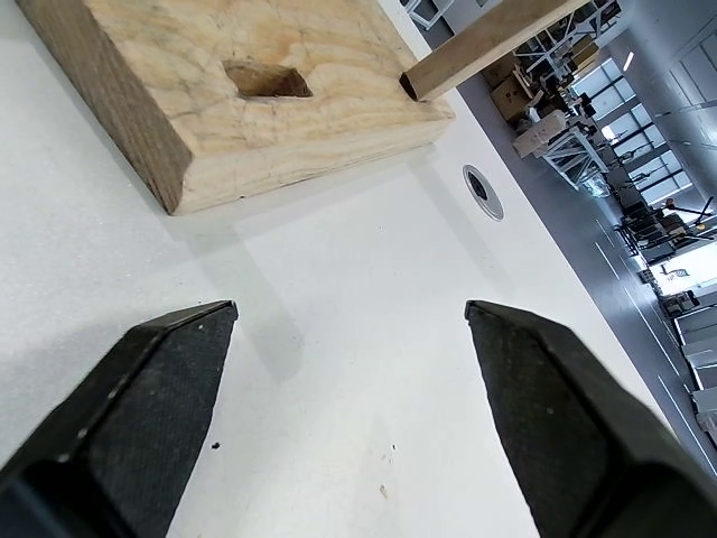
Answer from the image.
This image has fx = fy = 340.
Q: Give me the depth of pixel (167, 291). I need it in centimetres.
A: Roughly 9.9 centimetres.
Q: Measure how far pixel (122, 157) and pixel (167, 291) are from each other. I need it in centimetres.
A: Roughly 4.6 centimetres.
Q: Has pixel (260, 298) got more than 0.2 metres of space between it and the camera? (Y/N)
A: N.
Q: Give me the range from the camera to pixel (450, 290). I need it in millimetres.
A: Roughly 204 millimetres.
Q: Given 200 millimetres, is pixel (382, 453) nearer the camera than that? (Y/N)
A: Y.
